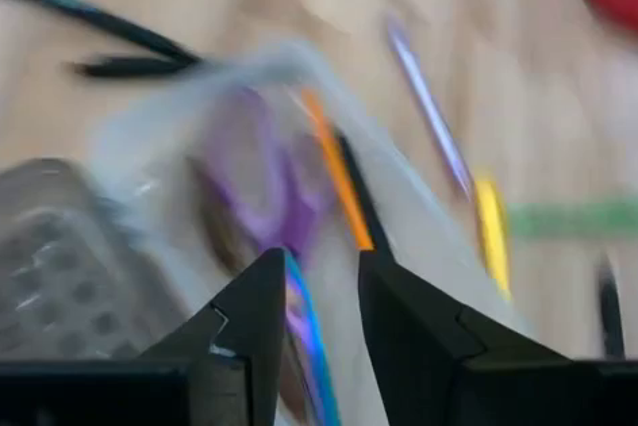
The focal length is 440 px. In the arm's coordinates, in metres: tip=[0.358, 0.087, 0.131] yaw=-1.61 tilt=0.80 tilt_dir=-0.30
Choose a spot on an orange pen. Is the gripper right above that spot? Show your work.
Orange pen: pixel (337, 187)
Spot straight below the gripper: (242, 326)
Offset right in the picture ≈ 0.051 m
Offset up in the picture ≈ 0.078 m
Picture right, in the arm's axes = (cos(yaw), sin(yaw)) = (cos(-1.61), sin(-1.61)) = (-0.039, -0.999)
Picture up, in the arm's axes = (-sin(yaw), cos(yaw)) = (0.999, -0.039)
Move = offset right × picture right + offset up × picture up = 0.051 × (-0.039, -0.999) + 0.078 × (0.999, -0.039) = (0.076, -0.054) m
Target = tip + move = (0.358, 0.087) + (0.076, -0.054) = (0.434, 0.033) m
Distance to move = √(0.076² + (-0.054)²) = 0.093 m
Lined up (within 0.02 m)? 0.093 ≥ 0.02, so no
